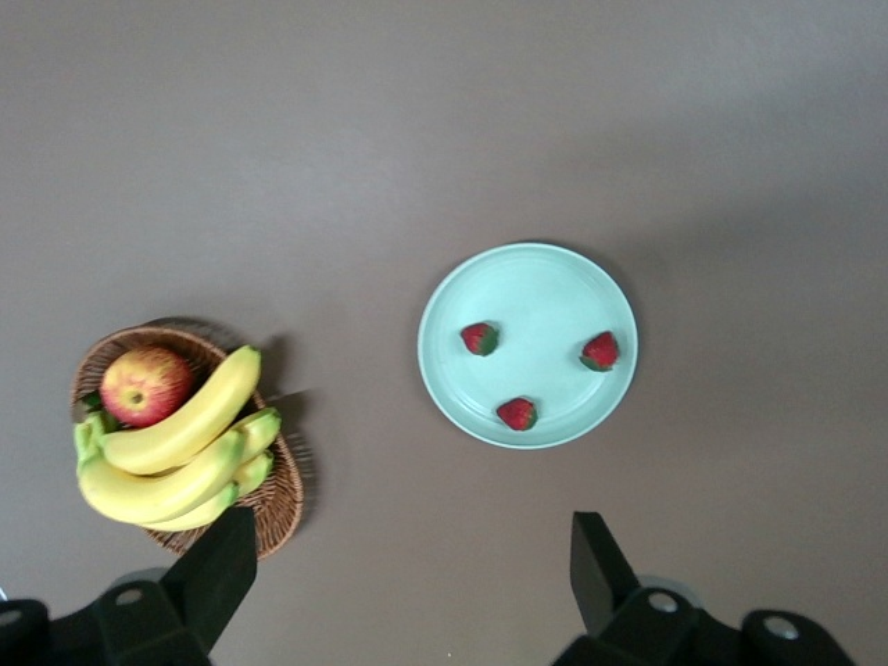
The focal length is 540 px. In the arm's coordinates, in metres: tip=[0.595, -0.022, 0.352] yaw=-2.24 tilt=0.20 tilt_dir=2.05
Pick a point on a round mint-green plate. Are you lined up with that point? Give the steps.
Round mint-green plate: pixel (550, 299)
Spot straight below the gripper: (468, 304)
Offset right in the image ≈ 0.075 m
Offset up in the image ≈ 0.006 m
Image right, in the arm's axes = (cos(yaw), sin(yaw)) = (cos(-2.24), sin(-2.24)) = (-0.620, -0.784)
Image up, in the arm's axes = (-sin(yaw), cos(yaw)) = (0.784, -0.620)
Move = offset right × image right + offset up × image up = 0.075 × (-0.620, -0.784) + 0.006 × (0.784, -0.620) = (-0.042, -0.063) m
New position = tip + move = (0.595, -0.022) + (-0.042, -0.063) = (0.553, -0.085) m
Length of the move = √((-0.042)² + (-0.063)²) = 0.076 m
Lined up (within 0.02 m)? 0.076 ≥ 0.02, so no
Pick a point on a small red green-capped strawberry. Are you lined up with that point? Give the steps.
Small red green-capped strawberry: pixel (479, 336)
Spot straight below the gripper: (468, 304)
Offset right in the image ≈ 0.011 m
Offset up in the image ≈ -0.023 m
Image right, in the arm's axes = (cos(yaw), sin(yaw)) = (cos(-2.24), sin(-2.24)) = (-0.620, -0.784)
Image up, in the arm's axes = (-sin(yaw), cos(yaw)) = (0.784, -0.620)
Move = offset right × image right + offset up × image up = 0.011 × (-0.620, -0.784) + (-0.023) × (0.784, -0.620) = (-0.025, 0.006) m
New position = tip + move = (0.595, -0.022) + (-0.025, 0.006) = (0.570, -0.016) m
Length of the move = √((-0.025)² + 0.006²) = 0.026 m
Lined up (within 0.02 m)? 0.026 ≥ 0.02, so no
